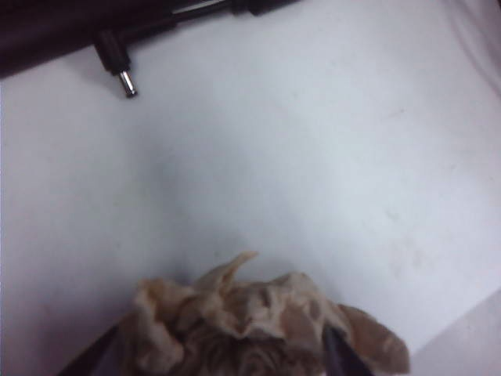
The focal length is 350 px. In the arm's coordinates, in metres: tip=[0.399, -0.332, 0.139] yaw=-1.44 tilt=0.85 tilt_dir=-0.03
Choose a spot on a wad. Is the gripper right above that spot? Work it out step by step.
Wad: pixel (250, 321)
Where the gripper would land: (218, 329)
Gap right in the image ≈ 0.009 m
Gap up in the image ≈ 0.002 m
Image right, in the arm's axes = (cos(yaw), sin(yaw)) = (cos(-1.44), sin(-1.44)) = (0.130, -0.991)
Image up, in the arm's axes = (-sin(yaw), cos(yaw)) = (0.991, 0.130)
Move = gap right × image right + gap up × image up = 0.009 × (0.130, -0.991) + 0.002 × (0.991, 0.130) = (0.003, -0.009) m
Goal = tip + move = (0.399, -0.332) + (0.003, -0.009) = (0.402, -0.341) m
Distance to move = √(0.003² + (-0.009)²) = 0.009 m
Lined up (within 0.02 m)? 0.009 < 0.02, so yes
